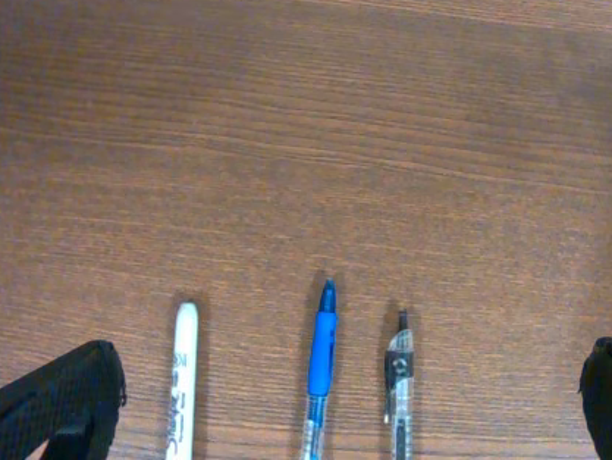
Input: From the camera's view, which of left or right makes the statement 'the blue pen at (325, 322) lies to the ___ of the white marker at (188, 319)' true?
Output: Right
Input: If a robot mixed up left and right and fetched what it thought was the left one of the blue pen at (325, 322) and the white marker at (188, 319) in this image, which would it bring, the white marker at (188, 319) or the blue pen at (325, 322)?
Output: The blue pen
